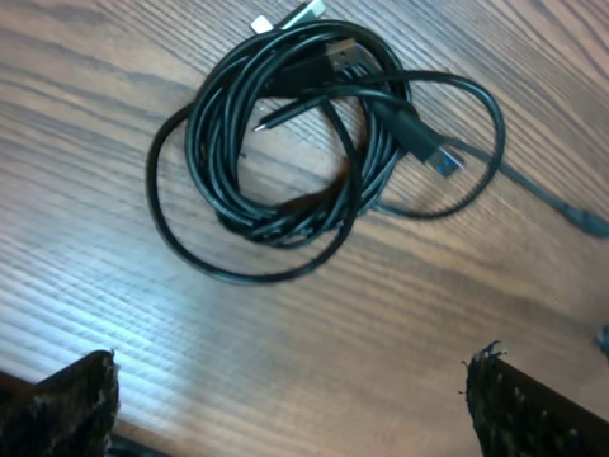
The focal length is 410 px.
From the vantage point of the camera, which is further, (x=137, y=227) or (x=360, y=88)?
(x=137, y=227)

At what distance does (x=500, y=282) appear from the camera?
25.5 cm

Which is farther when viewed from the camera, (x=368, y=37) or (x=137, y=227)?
(x=137, y=227)

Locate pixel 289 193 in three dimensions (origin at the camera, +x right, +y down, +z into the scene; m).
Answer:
(-0.008, -0.019, 0.222)

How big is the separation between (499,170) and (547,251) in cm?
6.4

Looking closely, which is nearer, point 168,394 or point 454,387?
point 168,394

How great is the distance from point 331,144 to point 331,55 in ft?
0.15

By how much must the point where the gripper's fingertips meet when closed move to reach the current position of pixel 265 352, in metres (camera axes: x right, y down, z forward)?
(-0.020, 0.039, 0.149)

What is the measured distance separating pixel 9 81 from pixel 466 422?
330 millimetres

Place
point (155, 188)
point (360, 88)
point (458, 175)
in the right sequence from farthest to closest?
point (458, 175), point (155, 188), point (360, 88)

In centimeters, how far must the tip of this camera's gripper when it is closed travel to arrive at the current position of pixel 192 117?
13.7

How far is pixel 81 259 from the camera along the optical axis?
0.21m

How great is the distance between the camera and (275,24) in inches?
7.77

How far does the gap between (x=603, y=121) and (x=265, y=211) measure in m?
0.20

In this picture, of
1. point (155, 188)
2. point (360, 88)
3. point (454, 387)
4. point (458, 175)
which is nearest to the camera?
point (360, 88)

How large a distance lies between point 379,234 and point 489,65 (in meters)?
0.11

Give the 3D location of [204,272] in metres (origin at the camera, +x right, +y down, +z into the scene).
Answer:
(-0.055, 0.024, 0.226)

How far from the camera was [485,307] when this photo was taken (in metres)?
0.26

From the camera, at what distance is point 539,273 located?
0.26 meters

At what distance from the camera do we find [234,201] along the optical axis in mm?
204

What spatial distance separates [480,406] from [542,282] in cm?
20.3

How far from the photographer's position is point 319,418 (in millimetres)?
261

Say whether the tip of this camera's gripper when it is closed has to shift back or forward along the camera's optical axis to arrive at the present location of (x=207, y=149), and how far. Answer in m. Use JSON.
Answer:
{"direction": "forward", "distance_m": 0.102}

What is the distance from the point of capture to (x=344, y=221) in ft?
0.70

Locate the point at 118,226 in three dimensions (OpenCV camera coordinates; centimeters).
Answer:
(-9.7, -0.1, 21.4)

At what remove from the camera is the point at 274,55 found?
186 mm

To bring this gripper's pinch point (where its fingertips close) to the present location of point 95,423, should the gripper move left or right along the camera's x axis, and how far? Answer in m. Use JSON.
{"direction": "left", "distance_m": 0.041}
